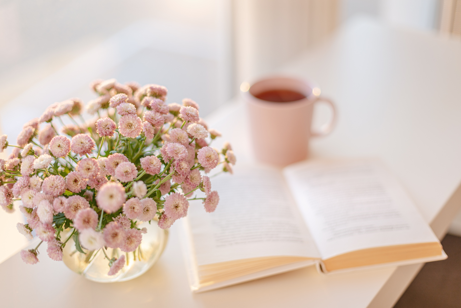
Which is closer: the mug handle at 328,124, the open book at 304,222? Answer in a sentence.
Answer:
Checking the mug handle at 328,124 against the open book at 304,222, the one with less depth is the open book.
So how far is the mug rim at 285,104 from the open book at 304,222 in cm? A rough figure will do. Answer in a sentence.
Answer:
Measured in 3D, the distance from the mug rim at 285,104 to the open book at 304,222 is 14 cm.
quick check: the mug rim at 285,104 or the round glass vase at 133,259 closer to cam? Answer in a sentence.
Answer:
For the mug rim at 285,104 versus the round glass vase at 133,259, closer to the camera is the round glass vase.
Note to self: check how much farther the spot at pixel 422,108 is from the camera than the spot at pixel 302,264. Report lengths in cm. A rough figure will do. Answer in a sentence.
Answer:
From the viewpoint, the spot at pixel 422,108 is farther than the spot at pixel 302,264 by approximately 23 cm.
The book page at 354,207 — depth in cm? A rough figure will do. Answer in a sentence.
Answer:
The range from the camera to the book page at 354,207 is 64 cm.
How far away from the viewer does the pink ceramic mug at 283,119 sit in cm? A rough figure will do. Answer in a sentence.
Answer:
Relative to the camera, the pink ceramic mug at 283,119 sits at a depth of 70 cm.
If I'm looking through this camera, how far away is the spot at pixel 419,168 in cm? A rough figure will do. Answer in a sentence.
Answer:
The z-distance from the camera to the spot at pixel 419,168 is 72 cm.
Estimate the camera's range to the spot at pixel 384,121. Report lengths in cm. A rough figure will do. Answer in a sentence.
Answer:
The picture puts the spot at pixel 384,121 at a depth of 80 cm.
